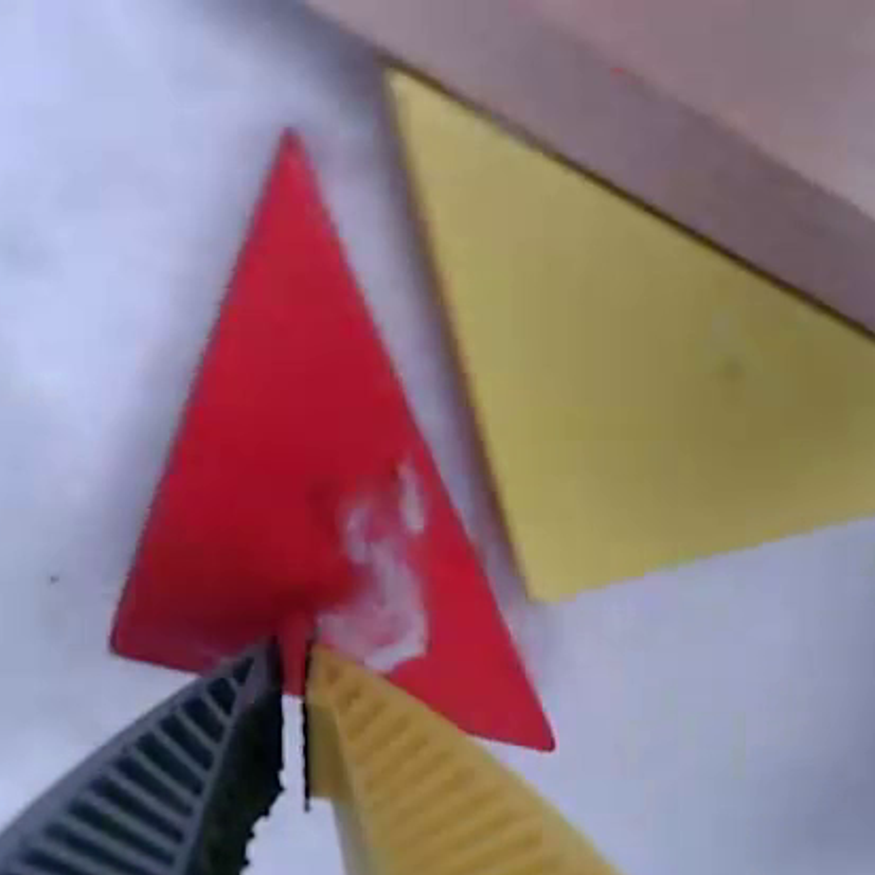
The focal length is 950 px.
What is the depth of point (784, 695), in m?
0.151
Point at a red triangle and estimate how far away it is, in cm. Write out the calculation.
Location: (299, 488)
Edges: (133, 562), (424, 438)
Span in pixels = sqrt((424 - 133)^2 + (562 - 438)^2) = 316 px
True span: about 4.3 cm
Distance from the camera = focal length * true span / span in pixels = 950 * 4.3 / 316 = 12.9 cm
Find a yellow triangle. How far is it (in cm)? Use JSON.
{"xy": [657, 405], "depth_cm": 11.7}
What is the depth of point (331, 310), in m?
0.112
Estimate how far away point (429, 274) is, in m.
0.113
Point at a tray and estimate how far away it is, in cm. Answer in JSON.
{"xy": [721, 191], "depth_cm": 10.5}
